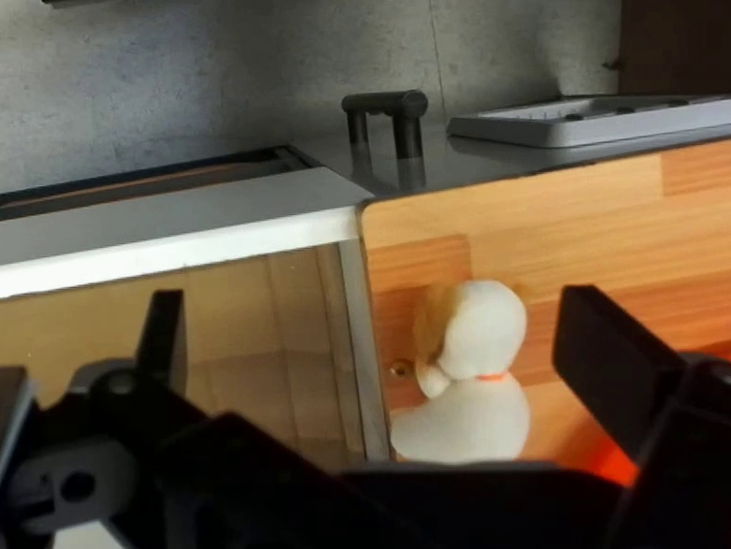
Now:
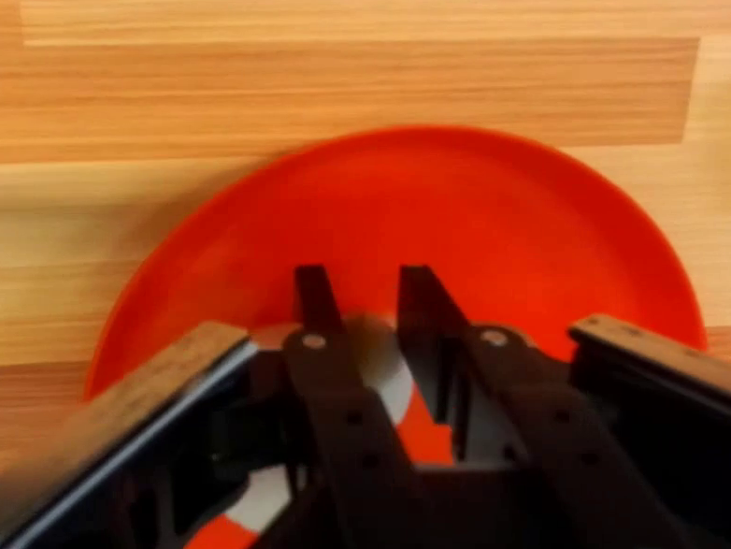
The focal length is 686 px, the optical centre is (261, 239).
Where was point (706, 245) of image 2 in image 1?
out of view
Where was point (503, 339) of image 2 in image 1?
on the gripper
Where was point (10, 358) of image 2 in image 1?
hidden
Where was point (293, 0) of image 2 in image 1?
[670, 250]
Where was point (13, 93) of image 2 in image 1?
hidden
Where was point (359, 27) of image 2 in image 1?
[721, 260]
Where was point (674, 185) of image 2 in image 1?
out of view
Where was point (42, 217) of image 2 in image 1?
hidden
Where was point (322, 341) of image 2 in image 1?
on the gripper
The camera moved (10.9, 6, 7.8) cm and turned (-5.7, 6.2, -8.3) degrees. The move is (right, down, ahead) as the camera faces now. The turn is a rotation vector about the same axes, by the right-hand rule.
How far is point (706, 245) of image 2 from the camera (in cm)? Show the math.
Match in image 1: out of view, so can't triangulate
Depth by eye ≈ 20.3 cm
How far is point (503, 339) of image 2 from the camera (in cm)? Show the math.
Match in image 1: it moves with the camera, so can't triangulate
Depth by eye ≈ 12.9 cm
